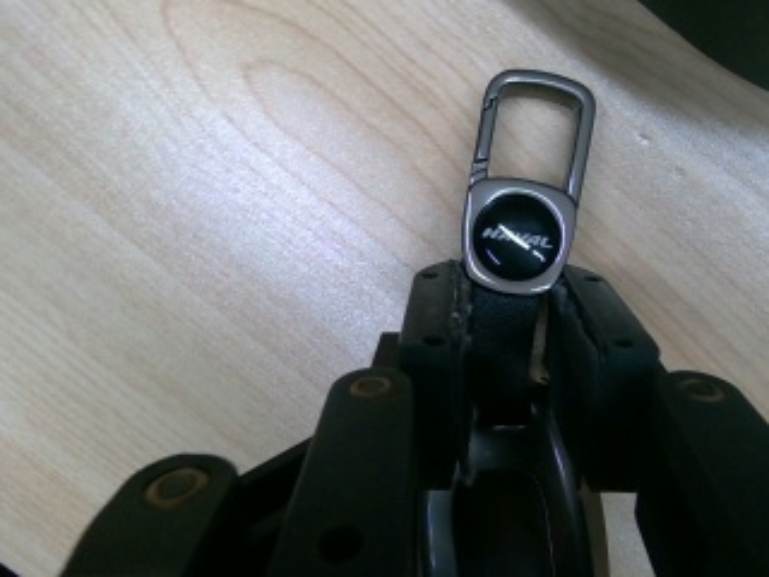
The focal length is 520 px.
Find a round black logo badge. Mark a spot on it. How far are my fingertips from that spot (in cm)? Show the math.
Where the fingertips would meet: pixel (504, 318), depth ≈ 11.2 cm
Round black logo badge: pixel (515, 234), depth ≈ 8.6 cm
Ahead = object depth - fingertip depth = 8.6 - 11.2 = -2.6 cm
Right of the fingertips ≈ 0.0 cm
Down from the fingertips ≈ -1.5 cm
Distance = √(ahead² + right² + down²) = √((-2.6)² + 0.0² + (-1.5)²) = 3.0 cm
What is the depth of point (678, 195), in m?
0.106
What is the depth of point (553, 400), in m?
0.089
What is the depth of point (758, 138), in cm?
10.3
